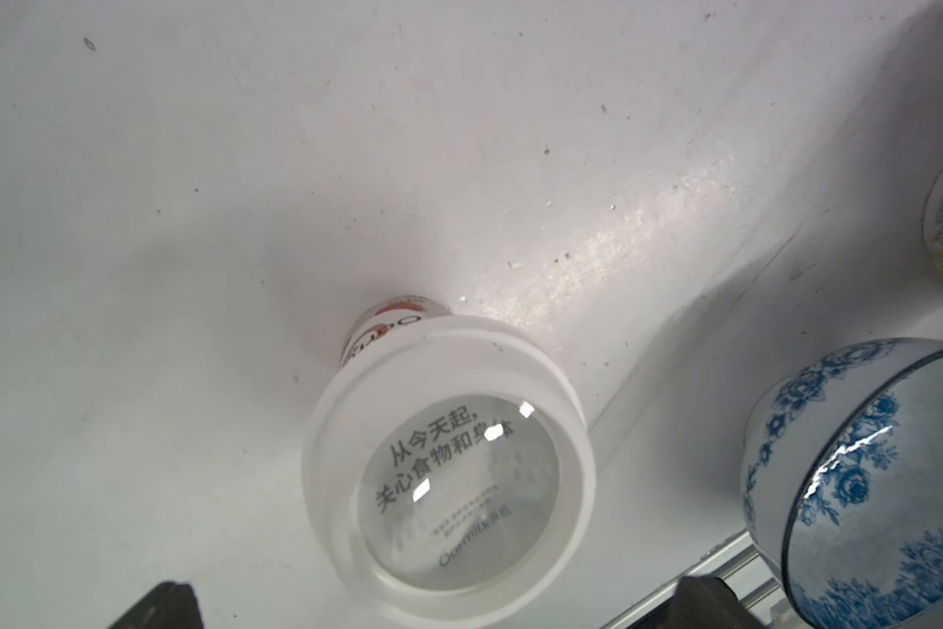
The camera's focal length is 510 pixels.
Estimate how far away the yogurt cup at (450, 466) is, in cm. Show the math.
Real size: about 6.7 cm
Edges: (384, 614), (514, 328)
Size in pixels = sqrt((514 - 384)^2 + (614 - 328)^2) = 314 px
Distance from the camera = focal length * real size / size in pixels = 510 * 6.7 / 314 = 10.9 cm
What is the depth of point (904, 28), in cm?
19.2
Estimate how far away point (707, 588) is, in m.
0.084
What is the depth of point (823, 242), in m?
0.213
